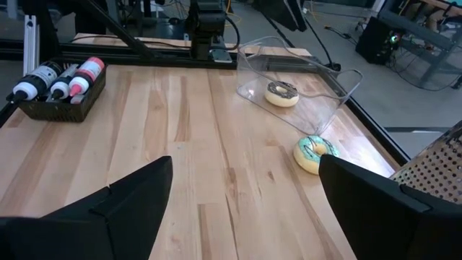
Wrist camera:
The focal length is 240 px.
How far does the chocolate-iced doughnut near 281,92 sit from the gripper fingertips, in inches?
16.5 inches.
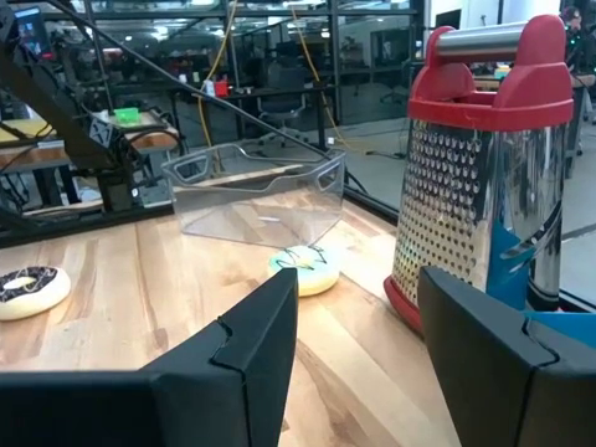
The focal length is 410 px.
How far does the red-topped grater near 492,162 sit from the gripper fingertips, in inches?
7.9 inches.
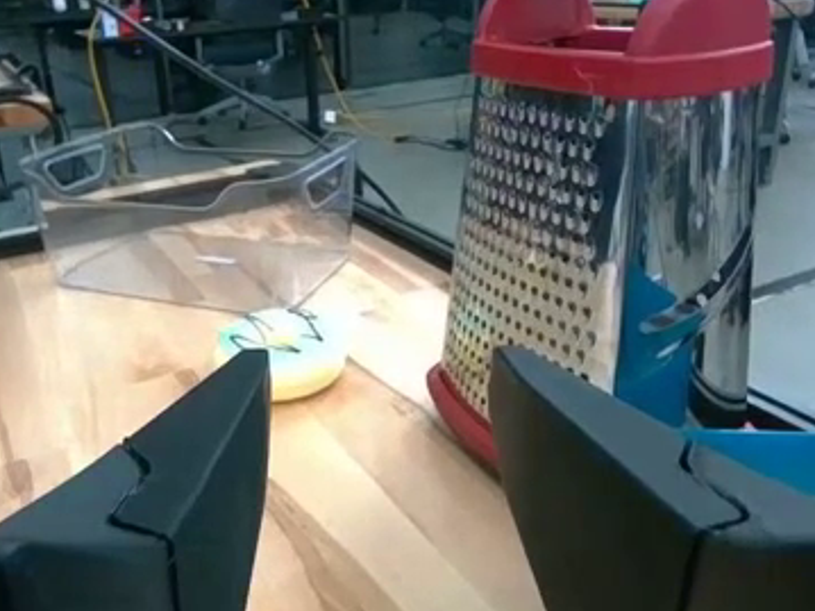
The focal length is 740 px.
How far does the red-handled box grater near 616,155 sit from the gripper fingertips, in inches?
7.9 inches.
